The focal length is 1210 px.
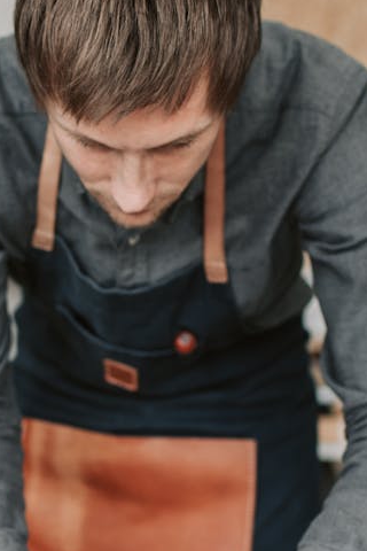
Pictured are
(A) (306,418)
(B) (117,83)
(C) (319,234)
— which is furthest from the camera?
(A) (306,418)

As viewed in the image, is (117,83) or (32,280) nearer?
(117,83)

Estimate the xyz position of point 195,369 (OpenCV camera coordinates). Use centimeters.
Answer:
(1, 11, 141)

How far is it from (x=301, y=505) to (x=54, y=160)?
0.54 meters

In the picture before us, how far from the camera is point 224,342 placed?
139cm

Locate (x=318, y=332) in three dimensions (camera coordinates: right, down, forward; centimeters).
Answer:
(38, 16, 340)

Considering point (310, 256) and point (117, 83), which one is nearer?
point (117, 83)

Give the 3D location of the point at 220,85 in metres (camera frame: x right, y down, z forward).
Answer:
(0.03, -0.15, 0.97)

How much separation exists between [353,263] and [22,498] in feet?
1.34

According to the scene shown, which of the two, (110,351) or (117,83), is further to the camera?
(110,351)

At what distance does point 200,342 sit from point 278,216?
185 millimetres

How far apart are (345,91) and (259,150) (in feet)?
0.34

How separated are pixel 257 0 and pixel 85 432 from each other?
61cm

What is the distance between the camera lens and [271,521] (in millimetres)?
1454

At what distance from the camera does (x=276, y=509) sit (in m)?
1.46

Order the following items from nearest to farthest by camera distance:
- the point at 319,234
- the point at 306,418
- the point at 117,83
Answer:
1. the point at 117,83
2. the point at 319,234
3. the point at 306,418

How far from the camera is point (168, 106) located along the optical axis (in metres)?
0.94

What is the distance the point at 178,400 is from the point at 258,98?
370 mm

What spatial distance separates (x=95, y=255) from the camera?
1.30 meters

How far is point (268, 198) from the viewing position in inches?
49.9

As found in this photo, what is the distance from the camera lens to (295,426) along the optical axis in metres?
1.50

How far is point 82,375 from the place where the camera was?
4.66 feet

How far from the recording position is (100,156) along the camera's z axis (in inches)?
39.2
